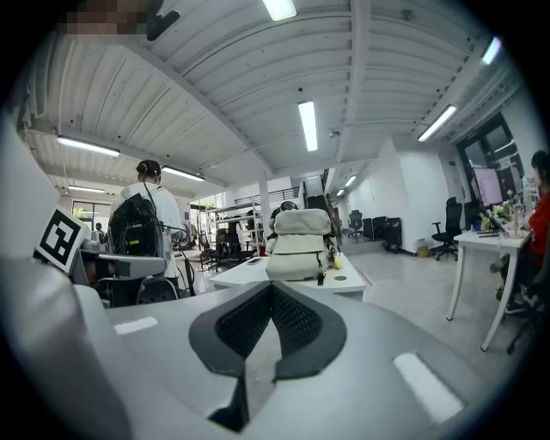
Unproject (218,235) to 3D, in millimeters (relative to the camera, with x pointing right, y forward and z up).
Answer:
(-1472, 3288, -484)

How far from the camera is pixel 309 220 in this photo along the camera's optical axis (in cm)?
62.0

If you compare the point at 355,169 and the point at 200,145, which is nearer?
the point at 200,145

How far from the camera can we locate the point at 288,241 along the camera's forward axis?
0.637m

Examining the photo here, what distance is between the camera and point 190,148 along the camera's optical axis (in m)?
2.243

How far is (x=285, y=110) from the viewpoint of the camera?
68.17 inches

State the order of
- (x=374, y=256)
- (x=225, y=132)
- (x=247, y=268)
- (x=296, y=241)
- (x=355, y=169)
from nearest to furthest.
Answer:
(x=296, y=241) → (x=247, y=268) → (x=225, y=132) → (x=374, y=256) → (x=355, y=169)

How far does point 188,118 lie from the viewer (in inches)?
59.40

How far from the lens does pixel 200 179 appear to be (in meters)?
2.960

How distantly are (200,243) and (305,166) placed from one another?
12.666 feet

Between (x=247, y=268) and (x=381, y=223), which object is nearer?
(x=247, y=268)

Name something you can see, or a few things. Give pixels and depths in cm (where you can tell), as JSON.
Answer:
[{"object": "person", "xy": [171, 209]}, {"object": "bag", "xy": [297, 244], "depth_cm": 60.5}]

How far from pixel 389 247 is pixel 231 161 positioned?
15.326 ft

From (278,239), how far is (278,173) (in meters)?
3.561

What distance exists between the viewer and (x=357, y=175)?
4.204m

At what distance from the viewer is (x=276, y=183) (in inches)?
191.02

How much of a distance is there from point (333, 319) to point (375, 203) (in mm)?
4666

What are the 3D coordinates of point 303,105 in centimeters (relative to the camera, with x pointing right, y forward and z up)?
(37.5, 126.4, 139.2)
